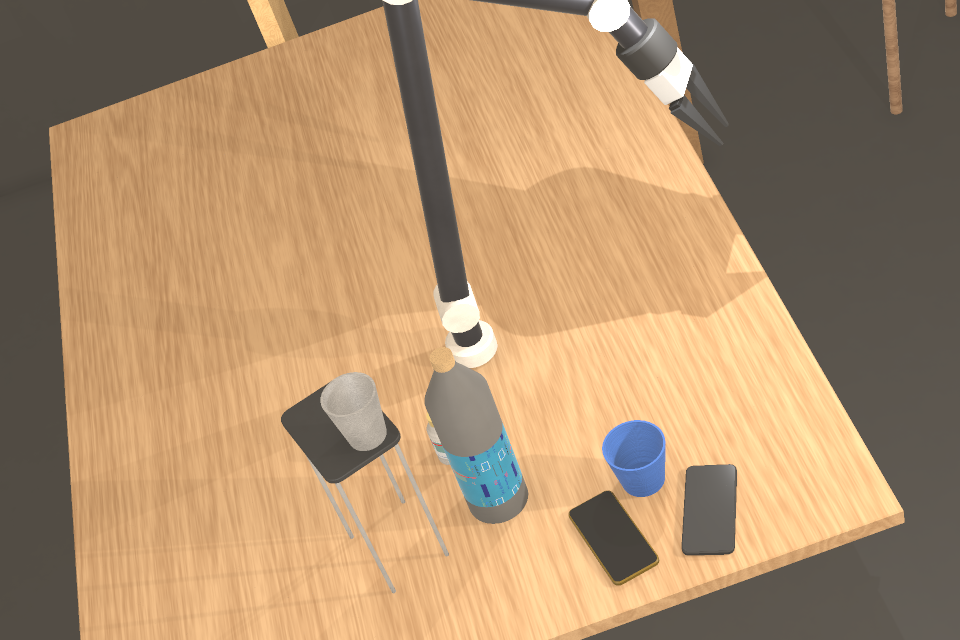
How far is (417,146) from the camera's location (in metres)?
2.082

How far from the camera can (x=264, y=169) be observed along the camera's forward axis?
284.5 centimetres

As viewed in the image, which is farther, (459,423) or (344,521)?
(344,521)

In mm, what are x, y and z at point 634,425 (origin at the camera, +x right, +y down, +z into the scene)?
(214, 146, 2120)

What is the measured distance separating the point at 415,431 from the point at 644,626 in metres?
0.789

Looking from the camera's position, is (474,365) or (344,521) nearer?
(344,521)

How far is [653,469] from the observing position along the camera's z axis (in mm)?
2072

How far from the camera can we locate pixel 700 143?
373.3 cm

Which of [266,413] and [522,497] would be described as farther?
[266,413]

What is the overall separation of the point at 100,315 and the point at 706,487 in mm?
1158

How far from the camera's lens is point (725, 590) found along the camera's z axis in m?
2.865

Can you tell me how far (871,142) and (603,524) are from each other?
5.918 ft

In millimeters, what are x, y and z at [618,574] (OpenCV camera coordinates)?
(184, 338, 2038)

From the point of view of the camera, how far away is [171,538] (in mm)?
2287

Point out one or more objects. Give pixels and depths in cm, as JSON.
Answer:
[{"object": "phone", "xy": [709, 510], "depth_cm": 207.1}]

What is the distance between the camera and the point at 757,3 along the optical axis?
405.3 cm

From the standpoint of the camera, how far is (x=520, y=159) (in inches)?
105.56

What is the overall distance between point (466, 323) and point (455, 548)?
0.354 m
